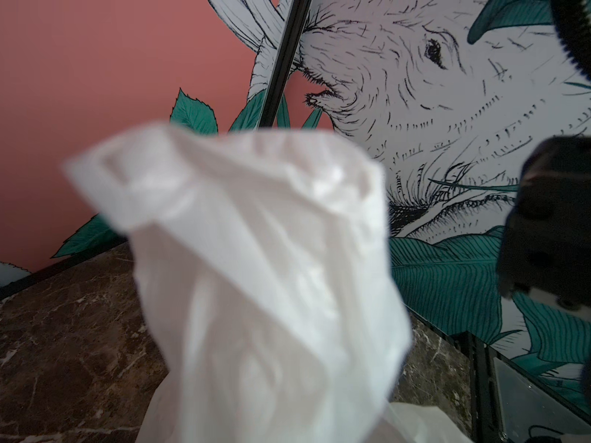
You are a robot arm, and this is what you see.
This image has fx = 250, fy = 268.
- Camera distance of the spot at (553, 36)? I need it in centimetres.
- It's about 44.2 cm away.
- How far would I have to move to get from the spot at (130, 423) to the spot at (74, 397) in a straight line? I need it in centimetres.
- ~8.0 cm
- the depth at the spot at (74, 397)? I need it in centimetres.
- 29.8 cm, roughly.
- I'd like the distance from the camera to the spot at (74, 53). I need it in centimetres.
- It's 29.6 cm away.
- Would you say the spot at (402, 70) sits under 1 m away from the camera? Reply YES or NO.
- YES
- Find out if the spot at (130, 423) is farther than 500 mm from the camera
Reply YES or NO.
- NO
